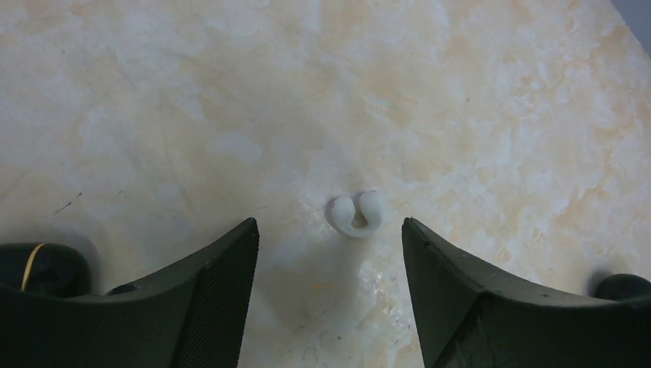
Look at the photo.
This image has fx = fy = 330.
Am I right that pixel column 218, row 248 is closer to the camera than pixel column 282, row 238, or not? Yep.
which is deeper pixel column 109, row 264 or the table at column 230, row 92 The table at column 230, row 92.
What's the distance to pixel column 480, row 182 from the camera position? ~198 millimeters.
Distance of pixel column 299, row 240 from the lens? ~164 millimeters.
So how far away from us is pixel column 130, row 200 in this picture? ~147 millimeters.
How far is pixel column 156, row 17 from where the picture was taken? ~160 millimeters.
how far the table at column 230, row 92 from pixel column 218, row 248 ~90 millimeters.
